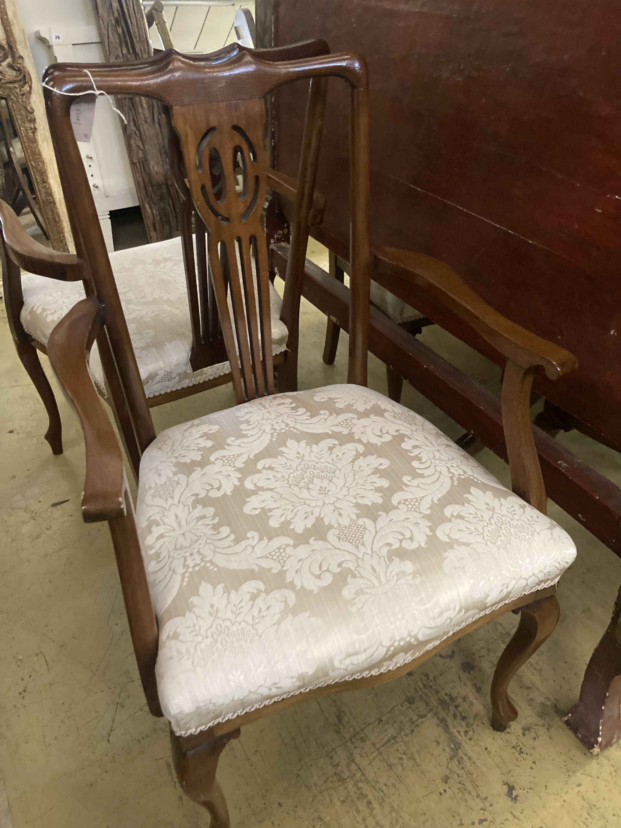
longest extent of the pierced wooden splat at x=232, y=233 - 0.442 metres.
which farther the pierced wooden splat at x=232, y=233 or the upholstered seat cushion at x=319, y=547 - The pierced wooden splat.
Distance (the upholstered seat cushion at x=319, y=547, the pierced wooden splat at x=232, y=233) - 0.485 metres.
